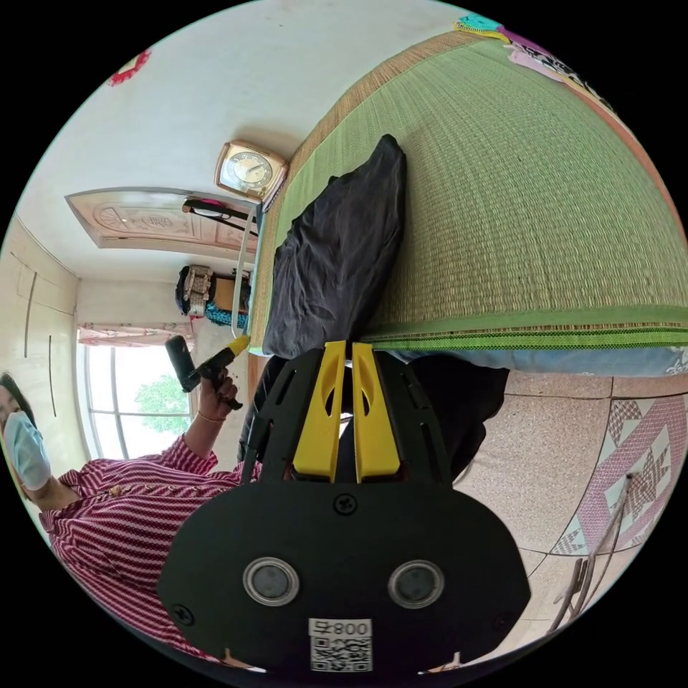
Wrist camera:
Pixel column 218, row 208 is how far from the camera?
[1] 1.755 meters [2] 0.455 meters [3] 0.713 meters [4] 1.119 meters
[4]

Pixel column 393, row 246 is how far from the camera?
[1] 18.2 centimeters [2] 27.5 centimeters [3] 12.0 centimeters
[2]

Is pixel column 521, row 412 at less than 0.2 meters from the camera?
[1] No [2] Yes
[1]

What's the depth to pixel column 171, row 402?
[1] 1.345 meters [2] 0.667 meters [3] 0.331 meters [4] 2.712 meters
[4]

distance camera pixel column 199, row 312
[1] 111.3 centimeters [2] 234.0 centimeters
[2]

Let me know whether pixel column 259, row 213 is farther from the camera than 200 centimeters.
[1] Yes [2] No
[2]

